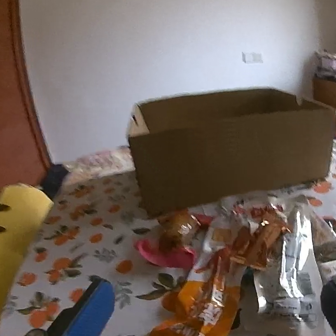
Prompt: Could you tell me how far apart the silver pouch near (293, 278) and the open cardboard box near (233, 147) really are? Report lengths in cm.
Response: 19.0

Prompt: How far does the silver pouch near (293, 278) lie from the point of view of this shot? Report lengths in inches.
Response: 7.4

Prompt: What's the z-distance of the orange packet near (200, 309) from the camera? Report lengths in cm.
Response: 18.8

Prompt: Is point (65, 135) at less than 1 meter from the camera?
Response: No

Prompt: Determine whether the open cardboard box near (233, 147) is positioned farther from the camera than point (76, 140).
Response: No

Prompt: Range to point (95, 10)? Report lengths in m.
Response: 1.750

